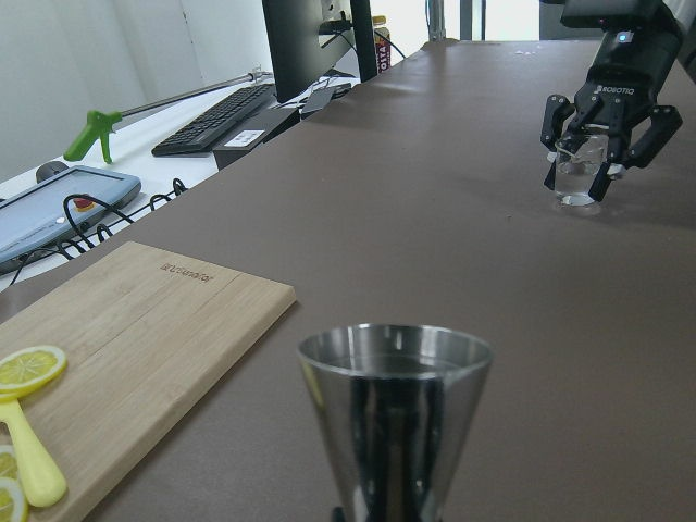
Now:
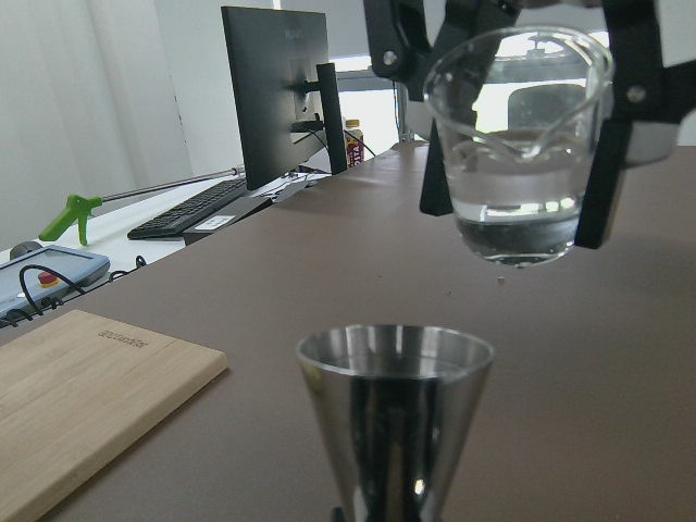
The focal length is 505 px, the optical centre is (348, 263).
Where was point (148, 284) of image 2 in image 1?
[194, 211]
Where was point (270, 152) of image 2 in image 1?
[298, 60]
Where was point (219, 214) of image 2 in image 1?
[247, 129]
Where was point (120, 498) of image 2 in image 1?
[219, 433]
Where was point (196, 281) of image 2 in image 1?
[243, 206]
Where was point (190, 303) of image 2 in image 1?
[243, 232]
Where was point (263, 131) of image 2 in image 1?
[291, 36]
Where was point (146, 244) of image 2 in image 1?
[173, 161]
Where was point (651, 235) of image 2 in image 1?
out of view
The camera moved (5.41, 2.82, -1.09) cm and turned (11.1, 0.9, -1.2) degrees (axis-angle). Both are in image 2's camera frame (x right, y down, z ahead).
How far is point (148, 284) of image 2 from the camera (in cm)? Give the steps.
In image 1: (194, 211)
Lens distortion: small
Without the rotation = (194, 211) rotated by (-11.1, -0.9, 1.2) degrees = (186, 306)
Shift in x = 186 - 148 = 38 px
Pixels from centre = 186 - 348 = -162 px
Depth = (focal length · move right - pixels from centre · move ahead) / shift = (505 · 5.41 - (-162) · (-1.09)) / 38 = (2732.05 - 176.58) / 38 = 2555.47 / 38 = 67.2 cm
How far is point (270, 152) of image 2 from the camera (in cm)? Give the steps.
In image 1: (298, 60)
Lens distortion: small
Without the rotation = (298, 60) rotated by (-11.1, -0.9, 1.2) degrees = (296, 165)
Shift in x = 296 - 270 = 26 px
Pixels from centre = 296 - 348 = -52 px
Depth = (focal length · move right - pixels from centre · move ahead) / shift = (505 · 5.41 - (-52) · (-1.09)) / 26 = (2732.05 - 56.68) / 26 = 2675.37 / 26 = 102.9 cm
